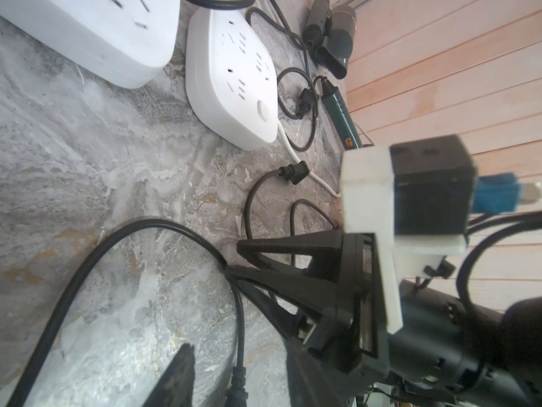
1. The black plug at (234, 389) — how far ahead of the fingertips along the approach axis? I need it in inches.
The black plug at (234, 389): 1.7 in.
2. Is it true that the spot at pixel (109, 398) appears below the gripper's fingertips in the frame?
Yes.
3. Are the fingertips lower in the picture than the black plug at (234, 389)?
No.
